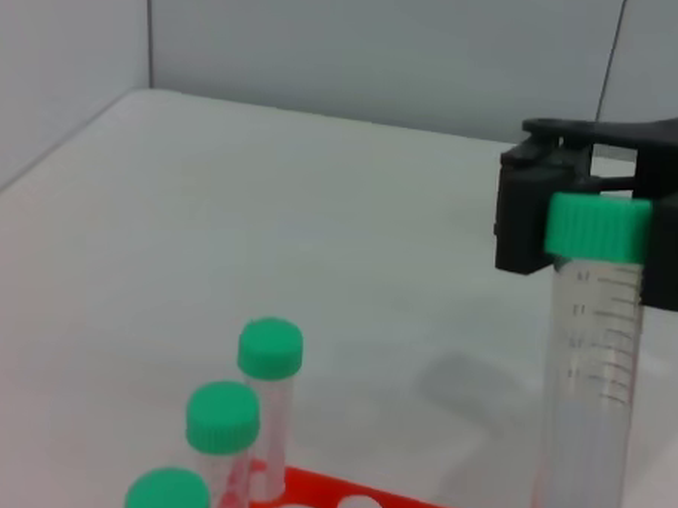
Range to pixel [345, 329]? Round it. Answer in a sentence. From the lens, pixel [345, 329] is about 49 centimeters away.
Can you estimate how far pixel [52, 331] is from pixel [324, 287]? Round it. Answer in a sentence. The 3D distance between pixel [324, 287] and pixel [52, 331] comes to 15 centimeters.
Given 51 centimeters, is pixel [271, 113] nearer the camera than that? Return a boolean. False
